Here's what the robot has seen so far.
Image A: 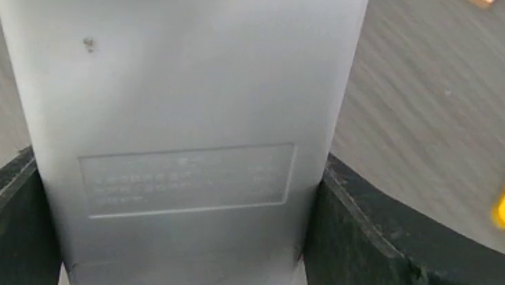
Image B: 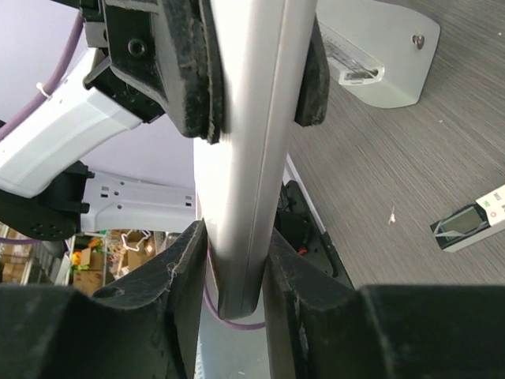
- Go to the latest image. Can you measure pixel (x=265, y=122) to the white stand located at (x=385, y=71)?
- 392 mm.
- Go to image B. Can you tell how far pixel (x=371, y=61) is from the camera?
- 409 mm.
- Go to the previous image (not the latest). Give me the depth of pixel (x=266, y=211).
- 117 mm.
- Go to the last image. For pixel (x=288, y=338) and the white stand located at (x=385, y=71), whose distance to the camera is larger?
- The white stand located at (x=385, y=71).
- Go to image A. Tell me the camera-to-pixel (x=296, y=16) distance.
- 85 mm.
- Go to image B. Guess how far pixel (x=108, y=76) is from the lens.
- 240 mm.
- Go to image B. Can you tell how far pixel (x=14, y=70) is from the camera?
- 574 mm.
